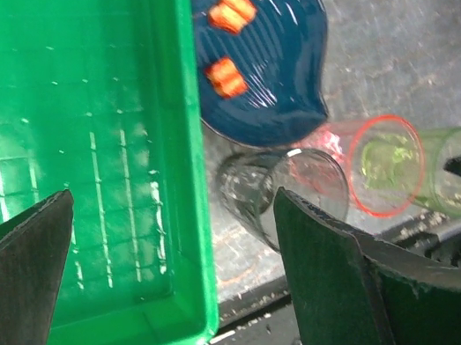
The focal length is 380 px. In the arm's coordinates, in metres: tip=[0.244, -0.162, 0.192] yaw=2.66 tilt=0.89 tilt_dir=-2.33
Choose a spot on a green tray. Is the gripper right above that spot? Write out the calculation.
Green tray: at (8, 96)
Spot straight below the gripper: (105, 166)
Offset right in the picture ≈ -0.074 m
Offset up in the picture ≈ 0.057 m
Picture right, in the arm's axes = (cos(yaw), sin(yaw)) = (cos(2.66), sin(2.66)) = (-0.886, 0.463)
Picture up, in the arm's axes = (-sin(yaw), cos(yaw)) = (-0.463, -0.886)
Move = offset right × picture right + offset up × picture up = -0.074 × (-0.886, 0.463) + 0.057 × (-0.463, -0.886) = (0.039, -0.085) m
Goal = tip + move = (0.244, -0.162) + (0.039, -0.085) = (0.283, -0.247) m
Distance to move = √(0.039² + (-0.085)²) = 0.094 m
Lined up (within 0.02 m)? 0.094 ≥ 0.02, so no
